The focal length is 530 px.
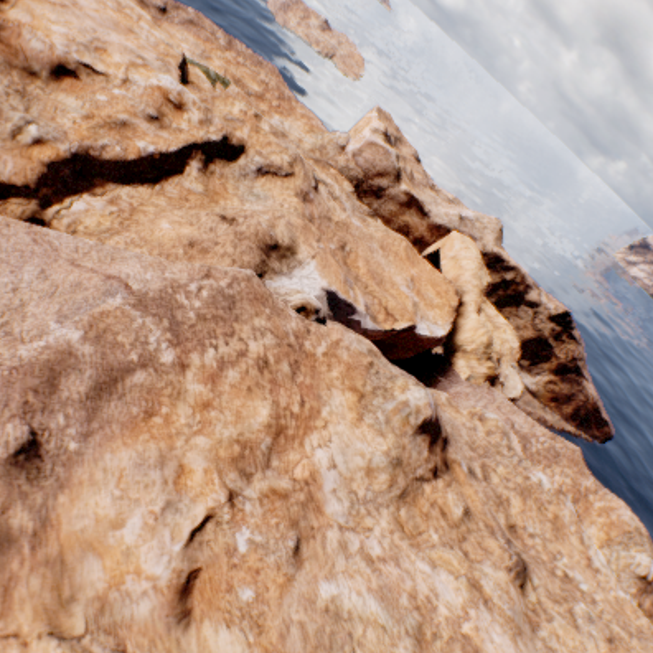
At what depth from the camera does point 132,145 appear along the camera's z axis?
29194 mm

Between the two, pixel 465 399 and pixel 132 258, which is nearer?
pixel 132 258

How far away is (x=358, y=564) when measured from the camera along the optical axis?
20.9 m

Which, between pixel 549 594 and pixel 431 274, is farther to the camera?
pixel 431 274

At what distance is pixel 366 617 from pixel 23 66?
32.2 metres

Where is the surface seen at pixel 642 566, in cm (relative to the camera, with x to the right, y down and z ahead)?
(2312, 1765, 4078)

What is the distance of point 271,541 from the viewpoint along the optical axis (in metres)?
19.0

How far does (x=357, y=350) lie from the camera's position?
95.9 ft

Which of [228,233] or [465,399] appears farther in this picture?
[465,399]

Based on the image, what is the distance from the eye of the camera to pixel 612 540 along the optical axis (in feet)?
140

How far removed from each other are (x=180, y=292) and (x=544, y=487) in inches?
1062

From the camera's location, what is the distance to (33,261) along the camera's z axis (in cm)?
2043

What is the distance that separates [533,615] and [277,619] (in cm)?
1412

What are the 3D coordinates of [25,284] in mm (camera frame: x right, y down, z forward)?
(-11450, -1618, 19223)

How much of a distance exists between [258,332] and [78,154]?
44.5 feet

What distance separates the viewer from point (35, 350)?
52.8 ft

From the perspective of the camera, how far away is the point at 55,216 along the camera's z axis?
25006 mm

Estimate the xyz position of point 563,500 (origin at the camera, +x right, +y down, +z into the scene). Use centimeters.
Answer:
(1509, 1116, 3519)

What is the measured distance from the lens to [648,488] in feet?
247

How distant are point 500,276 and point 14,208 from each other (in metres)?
54.8

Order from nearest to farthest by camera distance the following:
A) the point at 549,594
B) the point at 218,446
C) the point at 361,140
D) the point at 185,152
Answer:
the point at 218,446 < the point at 549,594 < the point at 185,152 < the point at 361,140

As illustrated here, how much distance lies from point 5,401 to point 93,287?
6.18 metres

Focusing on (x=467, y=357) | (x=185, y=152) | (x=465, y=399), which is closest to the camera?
(x=185, y=152)
